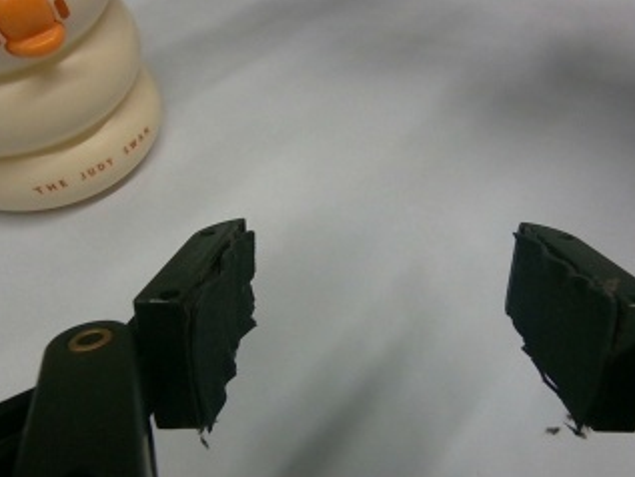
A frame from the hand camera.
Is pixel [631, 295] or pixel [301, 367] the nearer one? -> Pretty sure it's pixel [631, 295].
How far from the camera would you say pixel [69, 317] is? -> Its depth is about 17.5 cm.
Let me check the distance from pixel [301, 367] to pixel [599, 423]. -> Roughly 11.0 cm in a straight line.
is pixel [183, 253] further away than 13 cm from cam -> No
